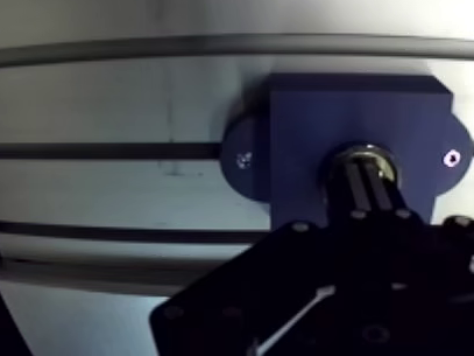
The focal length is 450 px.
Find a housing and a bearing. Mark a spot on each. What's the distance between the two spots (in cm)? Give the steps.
Housing: at (296, 133), depth ≈ 17.7 cm
Bearing: at (363, 153), depth ≈ 17.7 cm
Gap across the image ≈ 2.8 cm
Depth gap = 17.7 − 17.7 = 0.0 cm
Straight-line distance = √(gap across the image² + depth gap²) = √(2.8² + 0.0²) = 2.8 cm
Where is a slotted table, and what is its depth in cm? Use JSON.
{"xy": [80, 21], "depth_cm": 17.8}
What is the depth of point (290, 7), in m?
0.179
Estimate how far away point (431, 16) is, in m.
0.181
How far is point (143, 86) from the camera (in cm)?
19.2
